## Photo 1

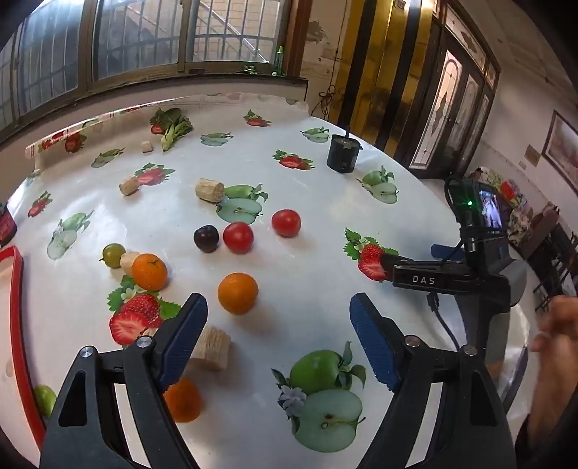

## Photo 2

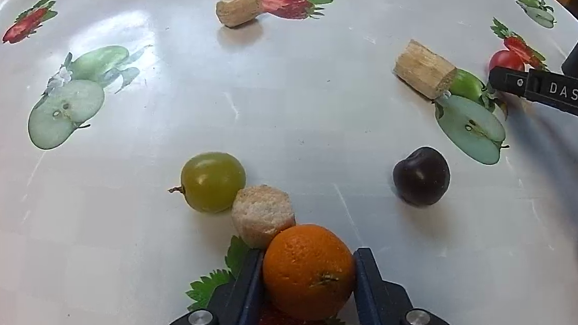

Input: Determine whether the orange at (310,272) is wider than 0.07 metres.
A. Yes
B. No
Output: B
